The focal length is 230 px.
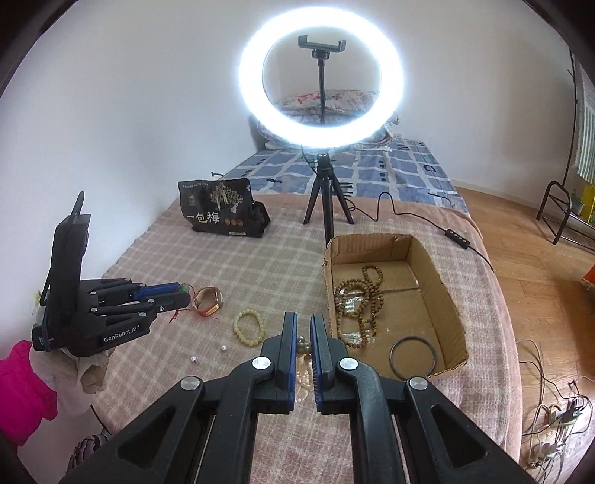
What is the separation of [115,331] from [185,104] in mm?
881

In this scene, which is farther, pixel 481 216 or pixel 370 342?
pixel 481 216

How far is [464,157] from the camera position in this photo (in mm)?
1240

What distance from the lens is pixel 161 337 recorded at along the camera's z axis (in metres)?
0.343

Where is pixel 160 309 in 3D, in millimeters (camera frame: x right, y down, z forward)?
(-138, 50, 193)

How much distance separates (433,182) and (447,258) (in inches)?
19.56

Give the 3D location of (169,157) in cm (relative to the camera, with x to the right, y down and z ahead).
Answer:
(-46.8, -36.4, 66.8)

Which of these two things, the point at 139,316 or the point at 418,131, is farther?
the point at 418,131

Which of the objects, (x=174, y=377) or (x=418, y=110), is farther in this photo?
(x=418, y=110)

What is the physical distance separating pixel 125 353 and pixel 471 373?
59.0 cm

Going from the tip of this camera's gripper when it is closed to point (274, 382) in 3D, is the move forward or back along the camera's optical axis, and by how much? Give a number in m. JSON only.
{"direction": "back", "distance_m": 0.056}

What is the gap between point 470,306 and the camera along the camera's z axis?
1.037 ft

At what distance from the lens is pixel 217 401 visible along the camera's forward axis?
63 mm

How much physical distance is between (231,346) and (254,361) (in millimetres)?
280

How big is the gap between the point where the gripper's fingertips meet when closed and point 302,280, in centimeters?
29.0

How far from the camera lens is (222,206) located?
0.517 meters

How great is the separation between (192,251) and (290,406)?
1.734 ft

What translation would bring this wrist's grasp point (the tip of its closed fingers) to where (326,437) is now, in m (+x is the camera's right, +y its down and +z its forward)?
(0.033, 0.181, 0.086)

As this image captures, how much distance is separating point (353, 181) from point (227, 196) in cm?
47.7

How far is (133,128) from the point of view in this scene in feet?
1.595

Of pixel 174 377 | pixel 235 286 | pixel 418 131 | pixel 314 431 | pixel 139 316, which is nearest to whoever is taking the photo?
pixel 139 316

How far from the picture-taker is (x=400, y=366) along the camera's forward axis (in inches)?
10.47

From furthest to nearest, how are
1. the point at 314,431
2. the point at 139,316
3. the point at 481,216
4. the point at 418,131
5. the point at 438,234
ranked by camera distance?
the point at 418,131 > the point at 481,216 > the point at 438,234 > the point at 314,431 > the point at 139,316

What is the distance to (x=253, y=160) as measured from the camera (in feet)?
3.604

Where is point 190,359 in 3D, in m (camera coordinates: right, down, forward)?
(-0.174, 0.161, 0.311)

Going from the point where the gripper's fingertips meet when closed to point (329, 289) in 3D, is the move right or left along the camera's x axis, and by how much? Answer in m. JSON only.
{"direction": "right", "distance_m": 0.042}

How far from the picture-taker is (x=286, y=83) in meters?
1.279
